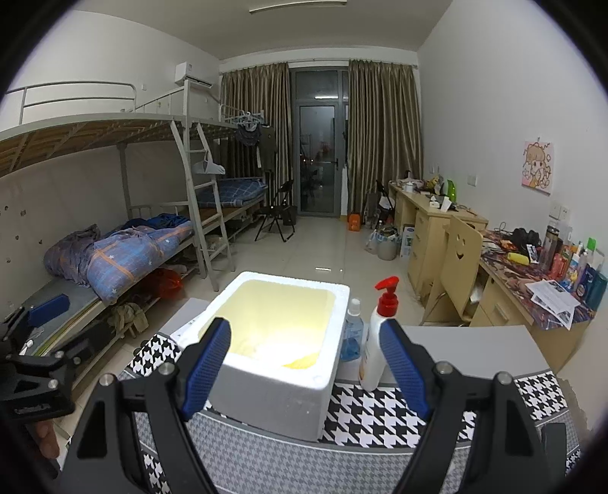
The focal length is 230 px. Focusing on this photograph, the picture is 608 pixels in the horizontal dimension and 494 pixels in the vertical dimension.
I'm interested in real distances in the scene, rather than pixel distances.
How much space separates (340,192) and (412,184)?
148.9 cm

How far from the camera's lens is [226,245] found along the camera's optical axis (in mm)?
2144

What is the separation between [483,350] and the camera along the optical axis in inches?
14.43

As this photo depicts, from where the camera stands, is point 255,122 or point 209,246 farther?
point 255,122

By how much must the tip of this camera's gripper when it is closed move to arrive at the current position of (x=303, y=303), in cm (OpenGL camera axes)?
(-0.3, -3.0, -21.6)

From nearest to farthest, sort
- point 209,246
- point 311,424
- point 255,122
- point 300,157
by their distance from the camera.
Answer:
point 311,424 → point 209,246 → point 255,122 → point 300,157

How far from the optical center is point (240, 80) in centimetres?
303.3

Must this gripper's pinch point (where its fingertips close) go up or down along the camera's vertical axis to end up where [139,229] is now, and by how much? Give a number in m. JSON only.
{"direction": "up", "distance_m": 0.279}

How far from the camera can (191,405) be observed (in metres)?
0.07

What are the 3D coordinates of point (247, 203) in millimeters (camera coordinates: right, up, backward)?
(-775, 767, -3075)

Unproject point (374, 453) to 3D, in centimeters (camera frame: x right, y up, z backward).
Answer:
(9.7, -27.0, -22.7)

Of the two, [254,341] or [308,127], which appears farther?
[308,127]

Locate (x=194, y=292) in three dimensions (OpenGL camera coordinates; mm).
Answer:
(-975, -293, -1900)

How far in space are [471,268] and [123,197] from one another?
2.98 metres

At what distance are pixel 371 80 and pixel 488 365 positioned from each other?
389.2 centimetres

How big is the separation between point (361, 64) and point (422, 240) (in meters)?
3.05

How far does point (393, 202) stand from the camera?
2910 mm

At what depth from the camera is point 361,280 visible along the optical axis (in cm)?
209.8

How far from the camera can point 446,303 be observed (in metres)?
1.32

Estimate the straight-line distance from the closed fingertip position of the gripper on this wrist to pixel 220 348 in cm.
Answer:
5.0

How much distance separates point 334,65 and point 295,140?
4.924 feet

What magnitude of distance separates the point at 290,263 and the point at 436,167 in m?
2.28

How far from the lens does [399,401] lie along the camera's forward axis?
0.30m

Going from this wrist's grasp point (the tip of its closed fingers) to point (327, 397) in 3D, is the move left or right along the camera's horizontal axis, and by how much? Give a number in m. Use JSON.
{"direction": "right", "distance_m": 0.023}

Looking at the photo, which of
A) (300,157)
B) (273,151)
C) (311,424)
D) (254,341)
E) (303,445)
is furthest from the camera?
(300,157)

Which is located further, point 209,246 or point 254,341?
point 209,246

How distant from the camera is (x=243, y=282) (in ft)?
1.13
